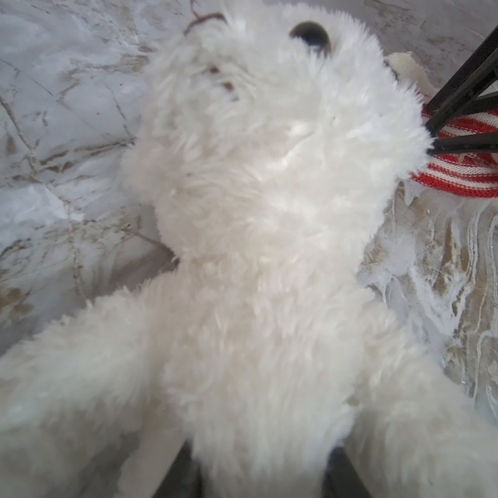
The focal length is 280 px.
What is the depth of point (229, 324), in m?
0.077
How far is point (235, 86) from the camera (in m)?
0.079
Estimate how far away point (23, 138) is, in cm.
17.0
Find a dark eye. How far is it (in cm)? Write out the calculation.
Location: (310, 32)
Endpoints: (296, 25), (330, 45)
Apparent size = √((330 - 296)² + (45 - 25)²) = 39 px
Real size ≈ 1.2 cm
Distance = focal length · real size / apparent size = 280 · 1.2 / 39 = 8.6 cm
